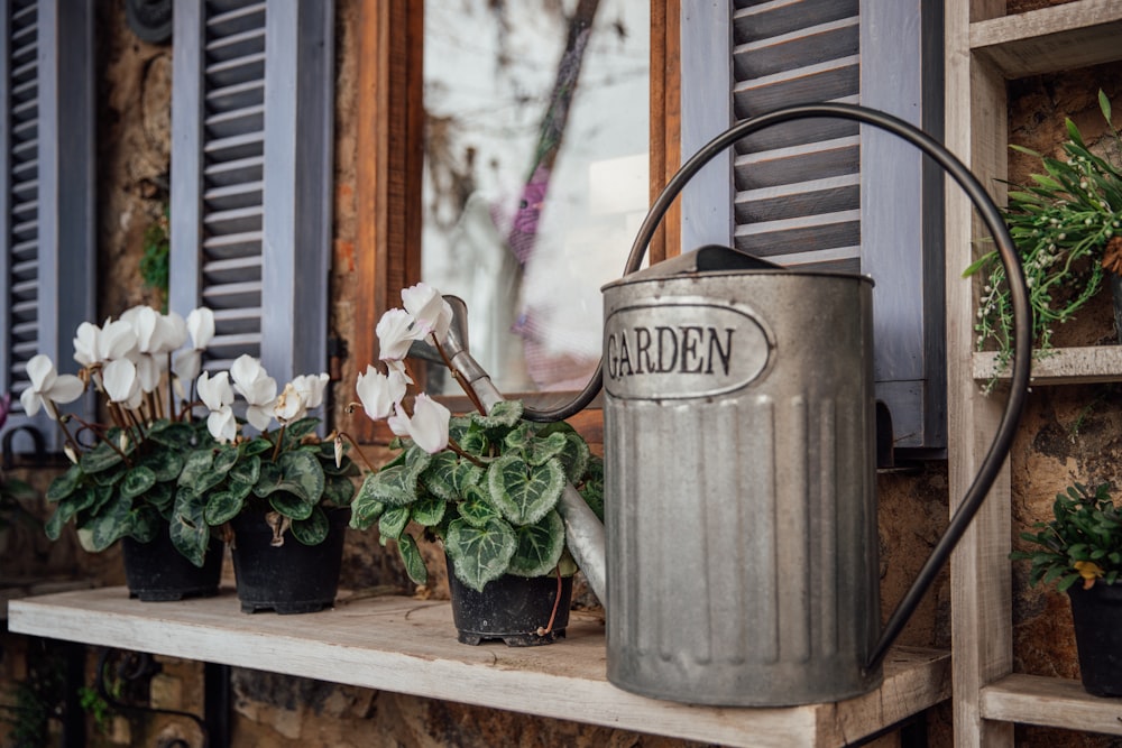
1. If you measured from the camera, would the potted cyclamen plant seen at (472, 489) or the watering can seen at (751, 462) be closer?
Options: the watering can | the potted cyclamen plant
the watering can
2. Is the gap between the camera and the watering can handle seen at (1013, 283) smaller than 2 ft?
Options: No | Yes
No
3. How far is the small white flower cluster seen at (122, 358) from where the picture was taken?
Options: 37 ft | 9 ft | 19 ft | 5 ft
5 ft
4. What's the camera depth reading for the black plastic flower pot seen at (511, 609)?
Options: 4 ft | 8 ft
4 ft
